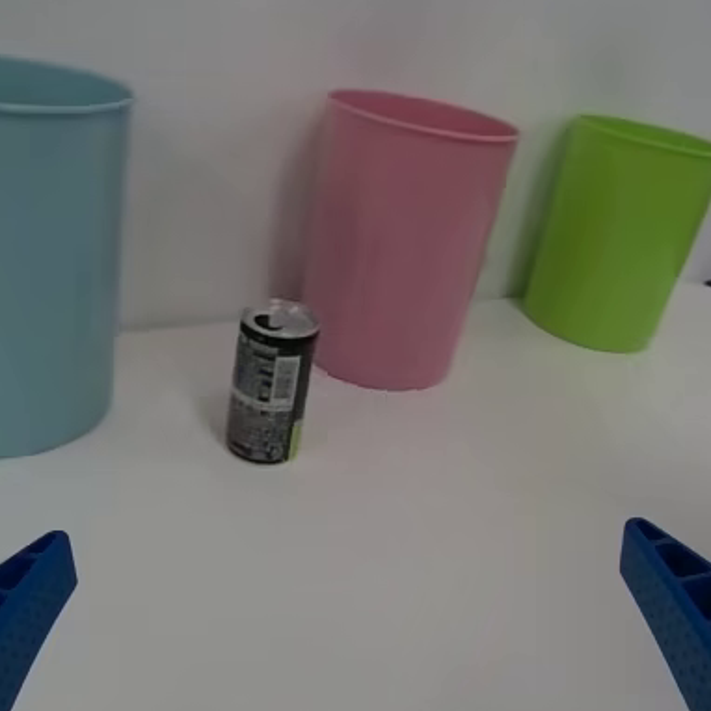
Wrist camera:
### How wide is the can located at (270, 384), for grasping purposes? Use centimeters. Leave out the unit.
4.9

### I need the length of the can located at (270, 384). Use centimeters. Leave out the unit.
11.1

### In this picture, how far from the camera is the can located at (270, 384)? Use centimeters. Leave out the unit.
47.2

